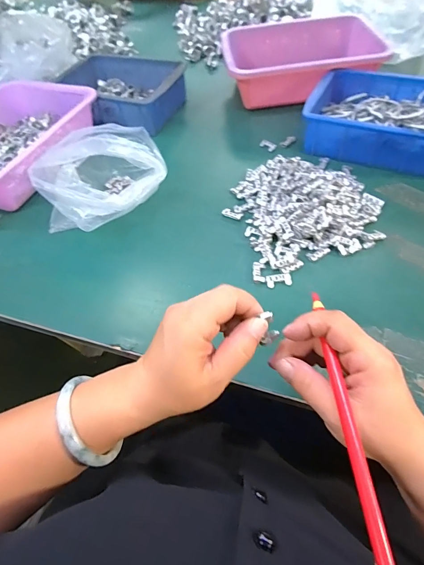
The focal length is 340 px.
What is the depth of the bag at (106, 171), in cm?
49.9
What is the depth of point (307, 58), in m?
0.66
